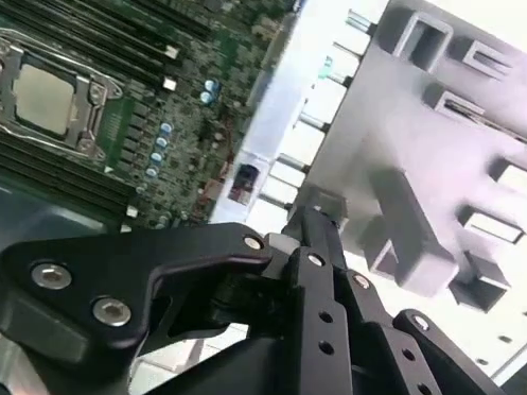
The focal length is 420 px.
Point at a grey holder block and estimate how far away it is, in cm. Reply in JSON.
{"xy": [480, 294], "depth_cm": 39.9}
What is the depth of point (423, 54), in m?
0.291
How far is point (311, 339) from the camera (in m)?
0.087
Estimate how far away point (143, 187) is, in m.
0.360
